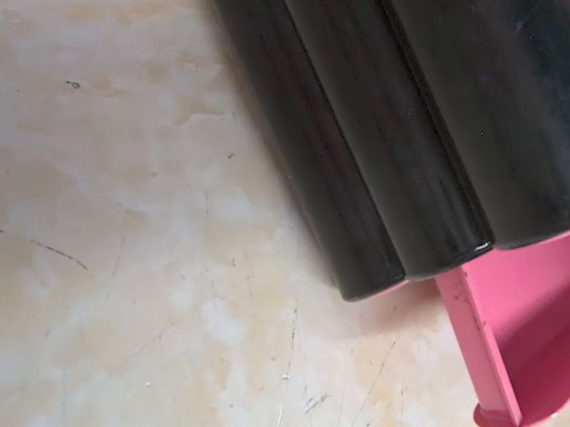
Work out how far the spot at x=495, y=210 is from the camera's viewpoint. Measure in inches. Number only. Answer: 6.7
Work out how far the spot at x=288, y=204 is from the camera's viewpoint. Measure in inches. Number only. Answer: 11.8
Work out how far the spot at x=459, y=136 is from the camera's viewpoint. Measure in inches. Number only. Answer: 6.8
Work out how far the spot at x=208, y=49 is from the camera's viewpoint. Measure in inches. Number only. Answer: 12.0
